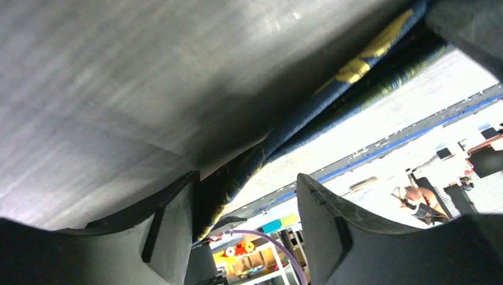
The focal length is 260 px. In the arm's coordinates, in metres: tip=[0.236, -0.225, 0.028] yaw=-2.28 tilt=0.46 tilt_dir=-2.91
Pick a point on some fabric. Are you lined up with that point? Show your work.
Fabric: pixel (228, 186)
Where the gripper would land: (238, 152)
Error right in the picture ~ -0.013 m
Error up in the picture ~ 0.006 m, after correcting for the viewing angle (in raw pixels, the point is below the landing spot)
Picture right, in the arm's axes = (cos(yaw), sin(yaw)) = (cos(-2.28), sin(-2.28)) = (-0.651, -0.759)
Picture up, in the arm's axes = (-sin(yaw), cos(yaw)) = (0.759, -0.651)
Move = error right * picture right + error up * picture up = -0.013 * (-0.651, -0.759) + 0.006 * (0.759, -0.651) = (0.013, 0.006) m
Target = tip + move = (0.236, -0.225) + (0.013, 0.006) = (0.249, -0.219) m
Length of the move = sqrt(0.013**2 + 0.006**2) = 0.014 m
Lined up (within 0.02 m)? 0.014 < 0.02, so yes
